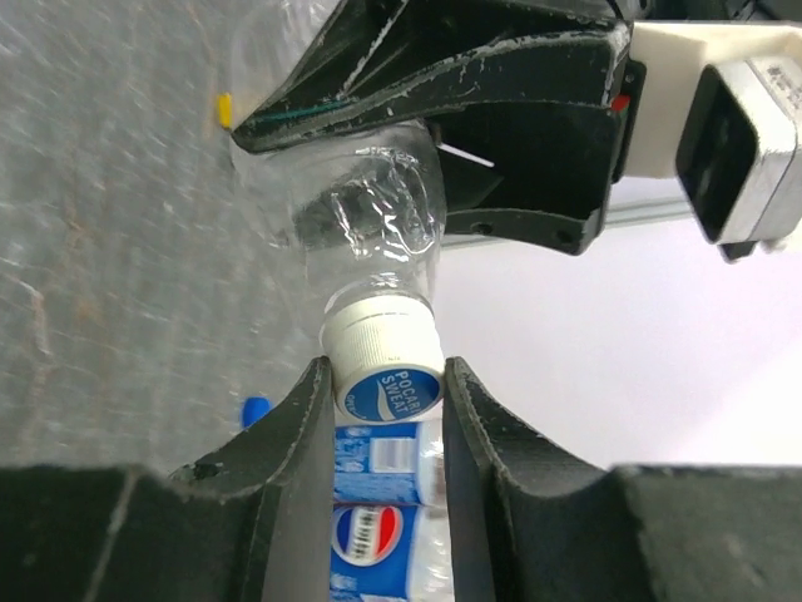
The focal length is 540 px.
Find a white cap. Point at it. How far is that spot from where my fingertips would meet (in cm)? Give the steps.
Where the fingertips would meet: at (391, 364), depth ≈ 15.0 cm
White cap: at (379, 335), depth ≈ 13.6 cm
Ahead = object depth - fingertip depth = 13.6 - 15.0 = -1.4 cm
Right of the fingertips ≈ -0.3 cm
Down from the fingertips ≈ -0.9 cm
Distance = sqrt(ahead^2 + right^2 + down^2) = sqrt((-1.4)^2 + (-0.3)^2 + (-0.9)^2) = 1.7 cm
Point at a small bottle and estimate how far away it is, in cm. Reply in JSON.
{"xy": [342, 193], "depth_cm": 17.3}
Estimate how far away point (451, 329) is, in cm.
93.6
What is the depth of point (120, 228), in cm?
33.9
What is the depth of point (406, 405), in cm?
13.9
